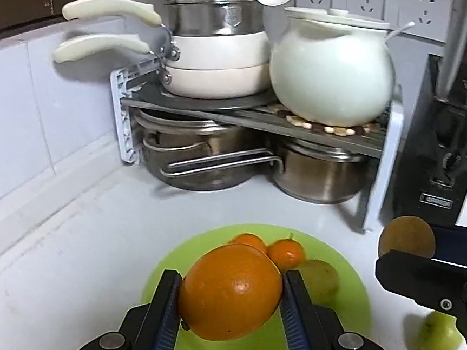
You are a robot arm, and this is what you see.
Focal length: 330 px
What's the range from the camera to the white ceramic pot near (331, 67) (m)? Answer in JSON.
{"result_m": 0.316}

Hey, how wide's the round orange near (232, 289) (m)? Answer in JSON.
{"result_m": 0.035}

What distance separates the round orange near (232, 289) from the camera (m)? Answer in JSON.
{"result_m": 0.102}

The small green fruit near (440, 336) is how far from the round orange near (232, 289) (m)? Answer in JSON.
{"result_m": 0.251}

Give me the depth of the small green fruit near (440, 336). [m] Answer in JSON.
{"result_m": 0.236}

